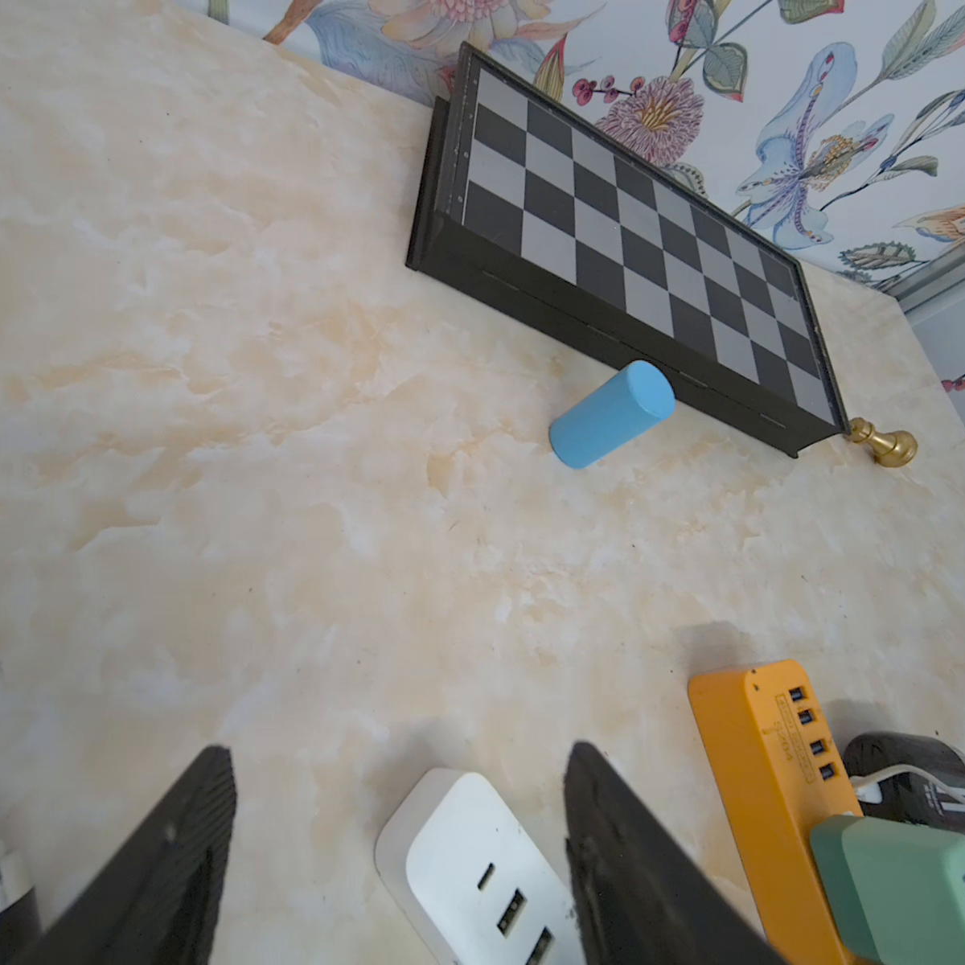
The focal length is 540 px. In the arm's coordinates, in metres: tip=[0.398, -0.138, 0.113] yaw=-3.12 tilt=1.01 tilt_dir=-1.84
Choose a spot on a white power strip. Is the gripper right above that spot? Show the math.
White power strip: pixel (482, 896)
Where the gripper would land: (273, 775)
Error right in the image: about 0.064 m
Error up in the image: about -0.031 m
Image right, in the arm's axes = (cos(yaw), sin(yaw)) = (cos(-3.12), sin(-3.12)) = (-1.000, -0.022)
Image up, in the arm's axes = (-sin(yaw), cos(yaw)) = (0.022, -1.000)
Move = error right * image right + error up * image up = 0.064 * (-1.000, -0.022) + (-0.031) * (0.022, -1.000) = (-0.065, 0.030) m
Target = tip + move = (0.398, -0.138) + (-0.065, 0.030) = (0.333, -0.108) m
Length of the move = sqrt((-0.065)^2 + 0.030^2) = 0.072 m
Lined up (within 0.02 m)? 0.072 >= 0.02, so no
